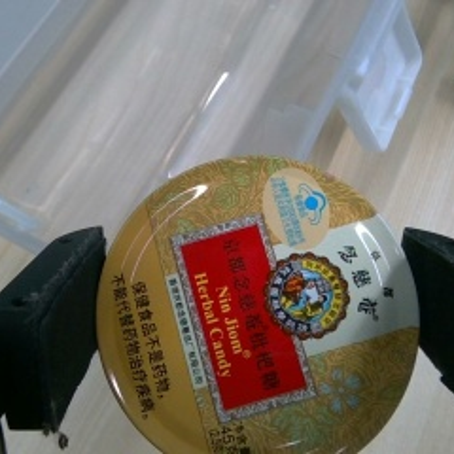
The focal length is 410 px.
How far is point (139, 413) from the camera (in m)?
0.08
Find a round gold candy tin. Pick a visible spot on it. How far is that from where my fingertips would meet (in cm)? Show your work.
Where the fingertips would meet: at (252, 250), depth ≈ 11.2 cm
Round gold candy tin: at (258, 314), depth ≈ 8.2 cm
Ahead = object depth - fingertip depth = 8.2 - 11.2 = -3.0 cm
Right of the fingertips ≈ -0.2 cm
Down from the fingertips ≈ 1.1 cm
Distance = sqrt(ahead^2 + right^2 + down^2) = sqrt((-3.0)^2 + (-0.2)^2 + 1.1^2) = 3.2 cm
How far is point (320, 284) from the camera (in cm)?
8.3
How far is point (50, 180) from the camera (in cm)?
27.2
